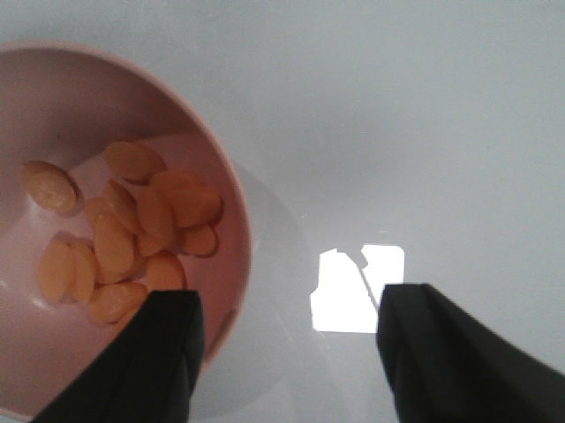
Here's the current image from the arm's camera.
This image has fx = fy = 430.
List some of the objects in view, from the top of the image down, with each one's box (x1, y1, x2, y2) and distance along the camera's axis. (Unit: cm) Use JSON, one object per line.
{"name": "pink bowl", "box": [0, 41, 251, 419], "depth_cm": 18.3}
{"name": "orange carrot slice", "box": [103, 141, 166, 184], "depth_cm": 19.4}
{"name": "orange carrot slice", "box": [20, 161, 79, 213], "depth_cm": 19.8}
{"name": "orange carrot slice", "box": [149, 170, 206, 192], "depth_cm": 19.2}
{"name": "orange carrot slice", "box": [102, 179, 141, 234], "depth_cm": 19.8}
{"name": "orange carrot slice", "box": [137, 186, 176, 246], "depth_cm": 19.0}
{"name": "orange carrot slice", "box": [167, 187, 222, 227], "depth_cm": 18.7}
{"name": "orange carrot slice", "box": [84, 197, 113, 228], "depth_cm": 20.1}
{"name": "orange carrot slice", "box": [94, 214, 135, 273], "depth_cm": 19.5}
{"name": "orange carrot slice", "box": [182, 225, 217, 256], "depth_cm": 19.2}
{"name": "orange carrot slice", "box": [137, 233, 167, 257], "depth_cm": 19.5}
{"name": "orange carrot slice", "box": [38, 238, 75, 302], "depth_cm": 19.8}
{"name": "orange carrot slice", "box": [70, 240, 99, 302], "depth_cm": 19.5}
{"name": "orange carrot slice", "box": [146, 251, 185, 291], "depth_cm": 19.8}
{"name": "orange carrot slice", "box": [88, 282, 147, 323], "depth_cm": 19.6}

